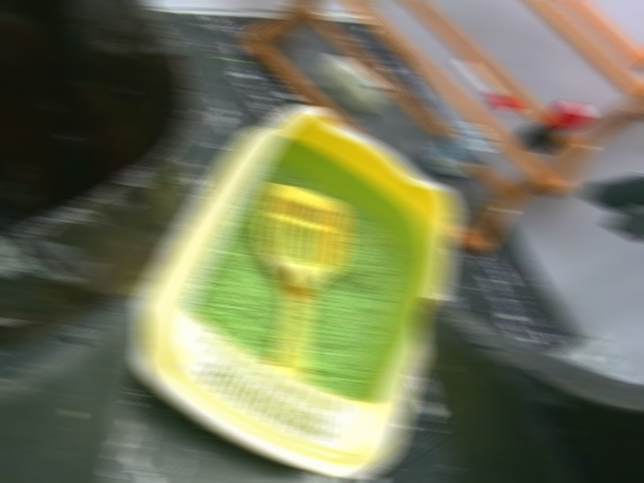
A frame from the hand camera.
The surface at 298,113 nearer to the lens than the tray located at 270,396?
No
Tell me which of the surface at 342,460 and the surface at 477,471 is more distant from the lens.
The surface at 342,460
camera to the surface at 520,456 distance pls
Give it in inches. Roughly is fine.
4 in
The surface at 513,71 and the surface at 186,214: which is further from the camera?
The surface at 513,71
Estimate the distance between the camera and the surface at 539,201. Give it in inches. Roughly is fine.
33 in
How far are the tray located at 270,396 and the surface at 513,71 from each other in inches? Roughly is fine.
27 in
